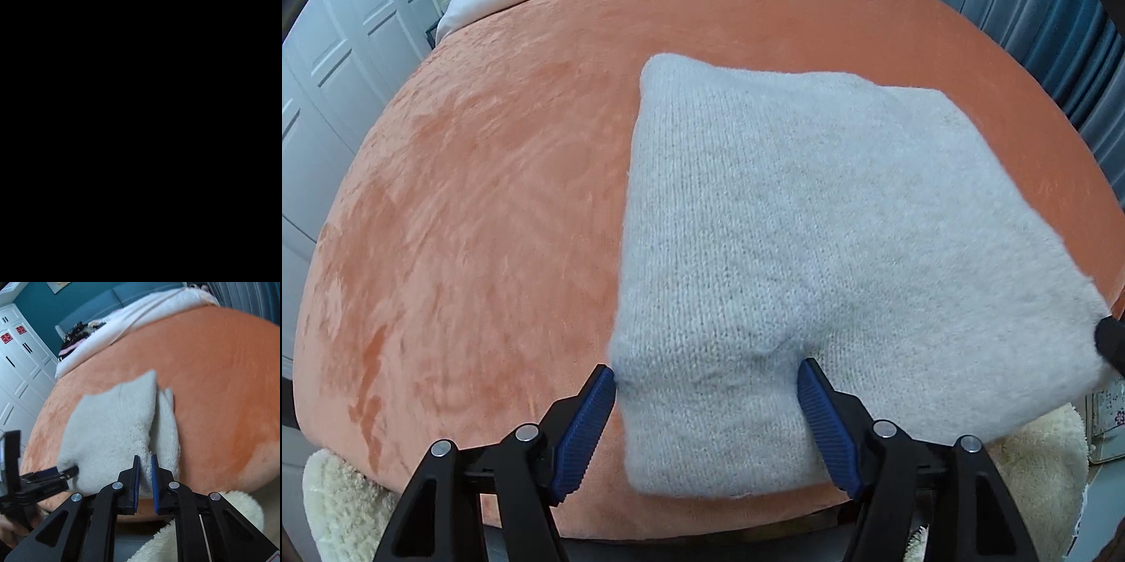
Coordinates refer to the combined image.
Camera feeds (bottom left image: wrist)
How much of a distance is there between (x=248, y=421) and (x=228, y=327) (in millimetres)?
540

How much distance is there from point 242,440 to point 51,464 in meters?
0.51

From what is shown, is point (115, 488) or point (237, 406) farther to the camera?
point (237, 406)

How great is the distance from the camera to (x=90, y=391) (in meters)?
0.52

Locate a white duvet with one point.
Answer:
(145, 310)

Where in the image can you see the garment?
(110,428)

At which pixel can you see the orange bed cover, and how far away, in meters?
(231,378), 0.244 meters

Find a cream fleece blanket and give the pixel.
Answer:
(242,508)

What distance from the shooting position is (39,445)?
498 mm

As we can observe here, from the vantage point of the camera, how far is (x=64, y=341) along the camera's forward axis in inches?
44.37

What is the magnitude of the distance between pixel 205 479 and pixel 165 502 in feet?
0.44

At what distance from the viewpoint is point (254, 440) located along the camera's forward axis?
0.509 feet

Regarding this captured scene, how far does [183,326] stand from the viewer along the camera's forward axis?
567mm

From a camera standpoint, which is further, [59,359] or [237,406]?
[59,359]

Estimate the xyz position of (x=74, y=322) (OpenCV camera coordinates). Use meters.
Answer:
(-0.967, -1.457, 1.364)

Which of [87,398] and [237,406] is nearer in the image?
[237,406]

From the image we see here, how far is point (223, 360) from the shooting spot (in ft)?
0.95

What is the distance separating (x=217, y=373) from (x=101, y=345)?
0.97m

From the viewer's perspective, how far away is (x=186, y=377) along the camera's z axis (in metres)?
0.31

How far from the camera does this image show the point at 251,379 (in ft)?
0.71

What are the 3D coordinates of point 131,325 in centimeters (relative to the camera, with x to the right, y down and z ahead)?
(-7.4, -77.5, 87.0)
